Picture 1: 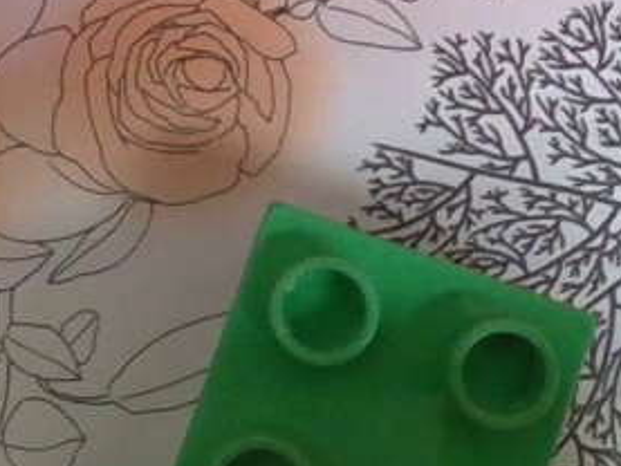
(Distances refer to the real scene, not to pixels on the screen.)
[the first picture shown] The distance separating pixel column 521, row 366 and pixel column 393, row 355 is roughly 1.1 cm.
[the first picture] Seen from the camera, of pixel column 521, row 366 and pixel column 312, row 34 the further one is pixel column 312, row 34.
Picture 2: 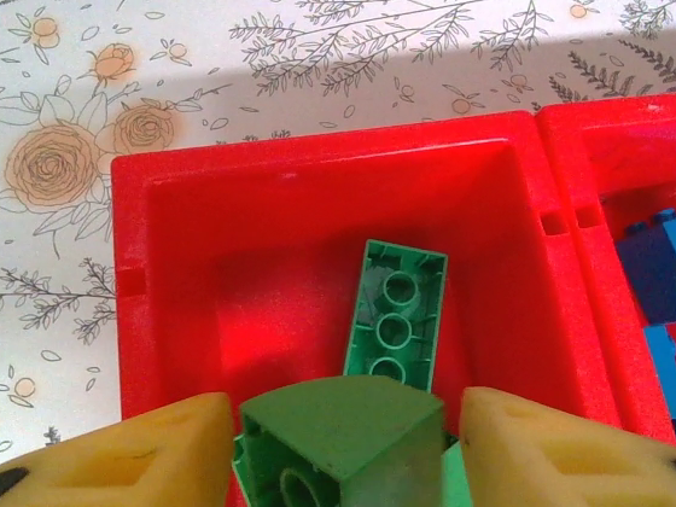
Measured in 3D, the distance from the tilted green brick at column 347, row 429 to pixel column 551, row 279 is 7.0 cm.
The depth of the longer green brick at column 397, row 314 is 17.1 cm.
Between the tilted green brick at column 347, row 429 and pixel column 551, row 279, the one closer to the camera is the tilted green brick at column 347, row 429.
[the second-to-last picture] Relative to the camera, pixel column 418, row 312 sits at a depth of 7.7 cm.
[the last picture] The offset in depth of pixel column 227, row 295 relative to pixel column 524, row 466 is 12.7 cm.
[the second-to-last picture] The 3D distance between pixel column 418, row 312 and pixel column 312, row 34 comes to 3.7 cm.
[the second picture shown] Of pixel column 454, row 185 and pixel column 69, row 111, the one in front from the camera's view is pixel column 454, row 185.
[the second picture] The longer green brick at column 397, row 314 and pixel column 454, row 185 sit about 5.1 cm from each other.
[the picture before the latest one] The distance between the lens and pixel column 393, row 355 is 7.7 cm.
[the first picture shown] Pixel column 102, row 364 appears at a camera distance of 9.6 cm.
